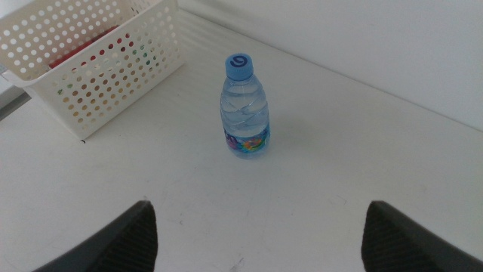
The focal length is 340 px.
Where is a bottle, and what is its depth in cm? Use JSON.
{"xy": [246, 109], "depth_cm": 41.7}
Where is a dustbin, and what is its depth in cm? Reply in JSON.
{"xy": [114, 83], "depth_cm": 52.7}
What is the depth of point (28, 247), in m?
0.449
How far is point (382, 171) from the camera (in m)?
0.478
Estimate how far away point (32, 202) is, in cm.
48.7
